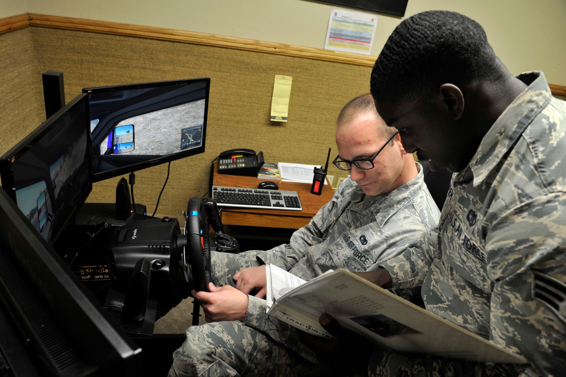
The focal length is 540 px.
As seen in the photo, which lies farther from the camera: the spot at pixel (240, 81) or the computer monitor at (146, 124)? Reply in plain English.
Between the spot at pixel (240, 81) and the computer monitor at (146, 124), the object deeper in the scene is the spot at pixel (240, 81).
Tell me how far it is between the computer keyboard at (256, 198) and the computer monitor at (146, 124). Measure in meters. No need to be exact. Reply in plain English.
Going straight from the computer keyboard at (256, 198) to the computer monitor at (146, 124) covers 0.60 meters.
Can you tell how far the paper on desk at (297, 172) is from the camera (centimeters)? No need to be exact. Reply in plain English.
In this image, the depth of the paper on desk at (297, 172) is roughly 286 centimeters.
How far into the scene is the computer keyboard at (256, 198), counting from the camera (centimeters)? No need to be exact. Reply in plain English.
The distance between the lens and the computer keyboard at (256, 198) is 245 centimeters.
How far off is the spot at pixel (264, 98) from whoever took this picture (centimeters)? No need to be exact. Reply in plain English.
The spot at pixel (264, 98) lies at roughly 284 centimeters from the camera.
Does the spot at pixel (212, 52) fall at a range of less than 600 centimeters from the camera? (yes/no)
yes
